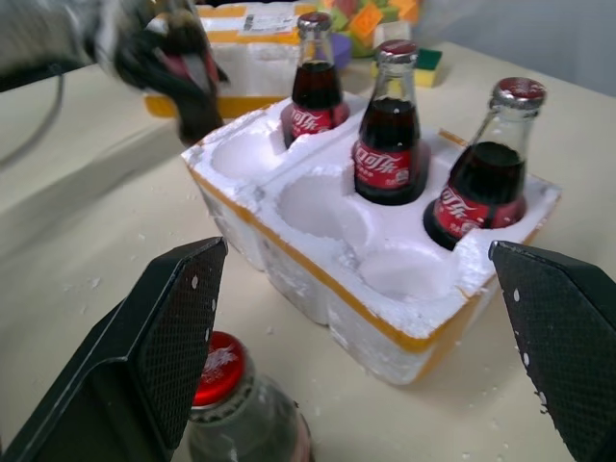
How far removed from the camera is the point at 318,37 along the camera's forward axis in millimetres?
297

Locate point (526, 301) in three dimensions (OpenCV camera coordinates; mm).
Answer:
(51, 16, 85)

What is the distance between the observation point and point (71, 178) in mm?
474

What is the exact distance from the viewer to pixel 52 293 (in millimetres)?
355

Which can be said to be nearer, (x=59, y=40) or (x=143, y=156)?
(x=59, y=40)

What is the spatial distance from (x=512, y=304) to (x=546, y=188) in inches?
8.94

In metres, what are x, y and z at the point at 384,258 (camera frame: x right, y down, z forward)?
(0.057, 0.020, 0.267)

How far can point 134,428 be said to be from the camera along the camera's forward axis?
6.1 centimetres

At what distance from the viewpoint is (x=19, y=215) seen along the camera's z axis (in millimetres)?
433

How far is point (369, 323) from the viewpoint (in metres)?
0.22

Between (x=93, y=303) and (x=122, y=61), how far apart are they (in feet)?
0.71

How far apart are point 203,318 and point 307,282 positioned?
0.599ft

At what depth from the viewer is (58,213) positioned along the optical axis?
1.417ft

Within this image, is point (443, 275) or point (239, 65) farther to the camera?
point (239, 65)

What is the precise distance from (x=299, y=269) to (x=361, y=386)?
0.335 feet

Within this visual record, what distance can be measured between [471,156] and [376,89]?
0.08 meters

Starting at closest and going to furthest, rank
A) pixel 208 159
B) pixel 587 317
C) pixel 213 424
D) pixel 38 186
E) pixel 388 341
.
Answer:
pixel 587 317 → pixel 213 424 → pixel 388 341 → pixel 208 159 → pixel 38 186

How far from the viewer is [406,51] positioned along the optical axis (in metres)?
0.24

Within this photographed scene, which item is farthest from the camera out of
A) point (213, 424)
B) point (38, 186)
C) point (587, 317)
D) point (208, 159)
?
point (38, 186)

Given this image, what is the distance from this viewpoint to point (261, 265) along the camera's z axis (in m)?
0.32

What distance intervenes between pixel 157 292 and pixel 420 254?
0.748ft

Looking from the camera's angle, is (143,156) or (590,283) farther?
(143,156)

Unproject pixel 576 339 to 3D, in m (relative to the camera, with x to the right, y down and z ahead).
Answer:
(0.049, 0.020, 0.068)
